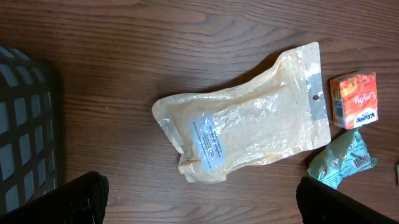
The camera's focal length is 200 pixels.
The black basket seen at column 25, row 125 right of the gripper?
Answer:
no
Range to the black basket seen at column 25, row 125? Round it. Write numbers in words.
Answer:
eighteen centimetres
